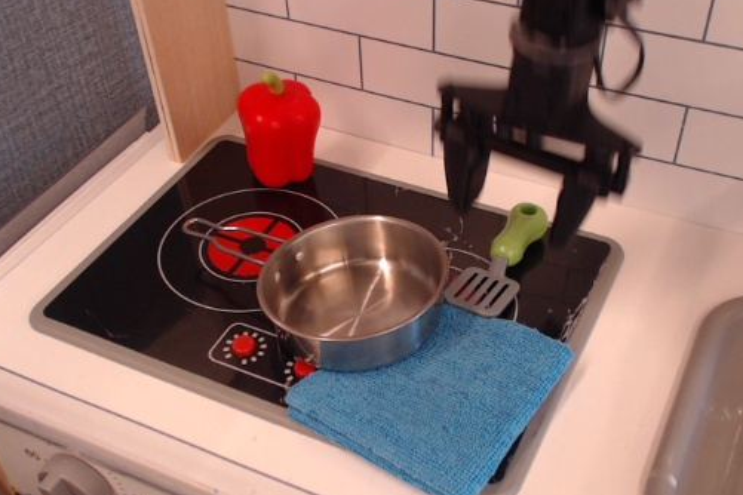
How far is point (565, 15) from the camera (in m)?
0.379
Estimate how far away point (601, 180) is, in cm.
43.4
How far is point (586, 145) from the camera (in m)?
0.421
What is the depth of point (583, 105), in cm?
44.1
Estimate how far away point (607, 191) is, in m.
0.437
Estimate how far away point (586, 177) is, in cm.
42.7
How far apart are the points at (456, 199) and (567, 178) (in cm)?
6.7
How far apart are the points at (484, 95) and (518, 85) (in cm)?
2.9
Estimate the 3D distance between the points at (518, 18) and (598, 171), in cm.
8.1
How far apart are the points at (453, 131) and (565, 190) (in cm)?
6.3
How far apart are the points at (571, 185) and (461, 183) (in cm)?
6.0
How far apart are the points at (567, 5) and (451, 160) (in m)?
0.106
